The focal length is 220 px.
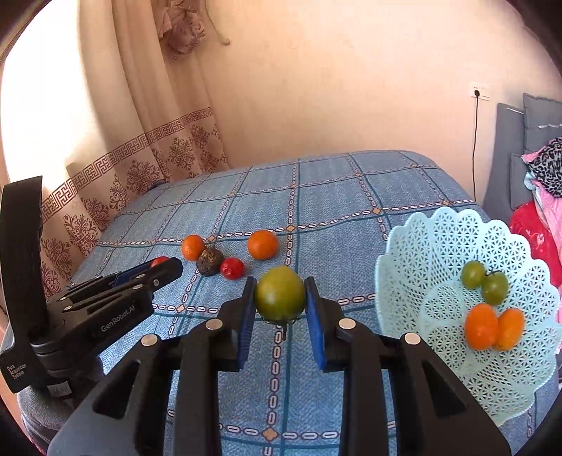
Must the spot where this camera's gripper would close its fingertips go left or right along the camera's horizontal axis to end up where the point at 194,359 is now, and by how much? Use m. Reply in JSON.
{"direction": "left", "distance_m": 0.029}

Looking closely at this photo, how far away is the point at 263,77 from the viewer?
878mm

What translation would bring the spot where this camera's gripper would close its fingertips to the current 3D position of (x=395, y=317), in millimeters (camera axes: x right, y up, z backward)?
(88, -31, -9)

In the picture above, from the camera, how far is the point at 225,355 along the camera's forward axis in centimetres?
6.5

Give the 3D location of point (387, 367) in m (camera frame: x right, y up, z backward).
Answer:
(0.041, -0.052, -0.062)

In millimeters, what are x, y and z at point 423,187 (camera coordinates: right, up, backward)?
(246, 72, -302)

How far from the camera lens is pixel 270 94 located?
93.3cm

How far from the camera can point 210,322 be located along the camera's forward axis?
7.7cm

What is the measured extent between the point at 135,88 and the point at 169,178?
38.3 cm

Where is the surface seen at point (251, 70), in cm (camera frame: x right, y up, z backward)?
(-13.7, 79.7, -85.9)

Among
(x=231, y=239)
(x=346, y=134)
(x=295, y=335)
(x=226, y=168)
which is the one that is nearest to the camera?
(x=295, y=335)

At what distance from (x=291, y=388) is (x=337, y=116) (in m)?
1.107

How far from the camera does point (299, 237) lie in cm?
29.3

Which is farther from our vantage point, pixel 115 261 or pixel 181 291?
pixel 115 261

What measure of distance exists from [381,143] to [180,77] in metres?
1.099

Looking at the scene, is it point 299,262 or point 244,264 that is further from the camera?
point 244,264

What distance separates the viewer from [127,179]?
23.71 inches

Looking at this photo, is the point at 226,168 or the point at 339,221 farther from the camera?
the point at 226,168

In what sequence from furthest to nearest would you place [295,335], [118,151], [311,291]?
[118,151]
[295,335]
[311,291]

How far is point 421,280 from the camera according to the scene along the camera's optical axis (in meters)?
0.176

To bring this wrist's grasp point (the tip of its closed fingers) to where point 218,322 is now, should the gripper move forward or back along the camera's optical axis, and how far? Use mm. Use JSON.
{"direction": "back", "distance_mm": 52}

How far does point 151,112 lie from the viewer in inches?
24.06

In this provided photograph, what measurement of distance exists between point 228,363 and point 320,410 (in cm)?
12.5

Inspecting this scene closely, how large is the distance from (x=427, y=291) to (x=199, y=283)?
0.884 feet

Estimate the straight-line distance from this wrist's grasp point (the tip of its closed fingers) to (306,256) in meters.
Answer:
0.133

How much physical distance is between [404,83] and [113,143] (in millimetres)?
1277

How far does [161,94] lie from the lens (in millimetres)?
608
